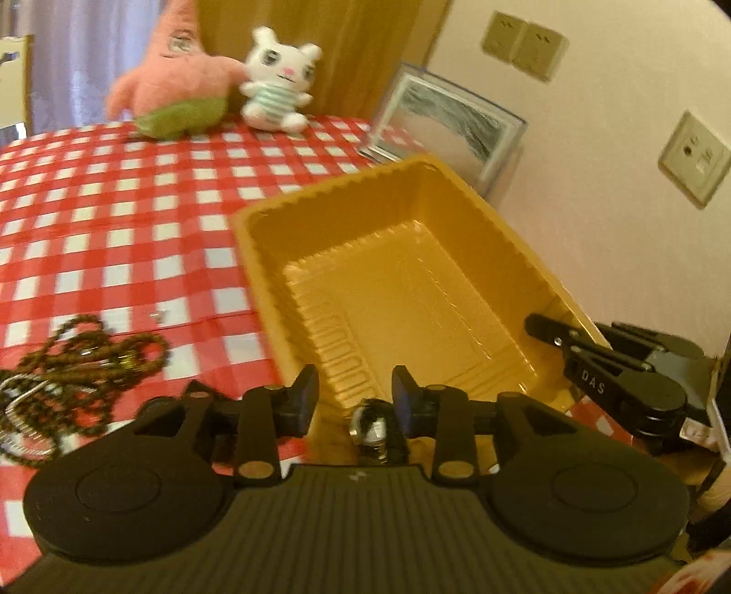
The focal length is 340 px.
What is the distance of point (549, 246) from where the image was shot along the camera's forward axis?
443mm

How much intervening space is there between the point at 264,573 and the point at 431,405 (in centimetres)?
7.2

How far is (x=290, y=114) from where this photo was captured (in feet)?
1.635

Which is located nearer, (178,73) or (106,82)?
(178,73)

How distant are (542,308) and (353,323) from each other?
15.9cm

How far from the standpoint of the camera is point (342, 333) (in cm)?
28.8

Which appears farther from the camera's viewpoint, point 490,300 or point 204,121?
point 204,121

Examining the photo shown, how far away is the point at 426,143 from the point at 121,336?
46.6cm

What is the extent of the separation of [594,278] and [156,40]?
2.354 feet

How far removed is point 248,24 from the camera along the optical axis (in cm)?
42.0

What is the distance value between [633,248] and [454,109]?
1.044ft

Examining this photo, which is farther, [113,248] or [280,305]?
[113,248]

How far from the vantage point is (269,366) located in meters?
0.253

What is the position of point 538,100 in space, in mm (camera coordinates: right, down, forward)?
(276, -288, 407)

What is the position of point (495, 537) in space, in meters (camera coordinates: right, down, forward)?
(0.022, 0.040, 0.041)

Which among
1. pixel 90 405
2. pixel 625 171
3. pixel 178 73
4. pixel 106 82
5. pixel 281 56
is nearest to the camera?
pixel 90 405

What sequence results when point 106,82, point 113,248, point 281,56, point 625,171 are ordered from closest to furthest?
point 113,248
point 625,171
point 281,56
point 106,82

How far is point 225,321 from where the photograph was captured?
0.882ft

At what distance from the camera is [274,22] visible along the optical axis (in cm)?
43.6

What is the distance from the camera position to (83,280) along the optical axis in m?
0.245

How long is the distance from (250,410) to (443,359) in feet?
0.715

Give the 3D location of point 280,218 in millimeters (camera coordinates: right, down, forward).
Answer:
(-68, -64, 296)

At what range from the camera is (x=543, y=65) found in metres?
0.373
